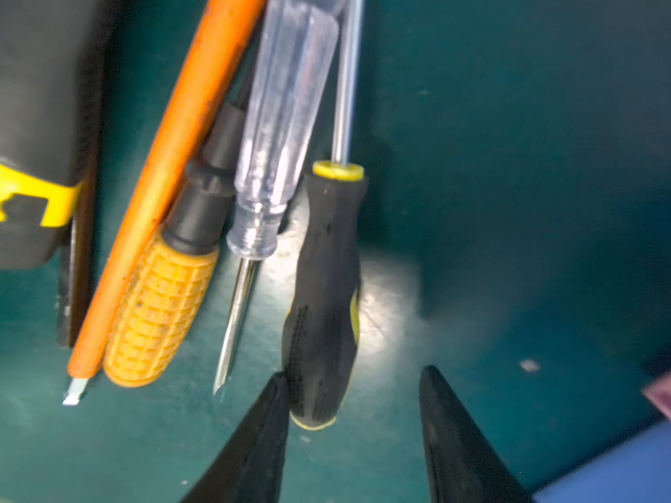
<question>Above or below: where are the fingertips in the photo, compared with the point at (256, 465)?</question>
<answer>Above</answer>
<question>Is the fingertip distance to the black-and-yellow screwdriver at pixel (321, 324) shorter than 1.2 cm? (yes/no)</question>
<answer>No</answer>
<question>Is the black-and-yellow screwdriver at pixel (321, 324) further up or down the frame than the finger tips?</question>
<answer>Up</answer>
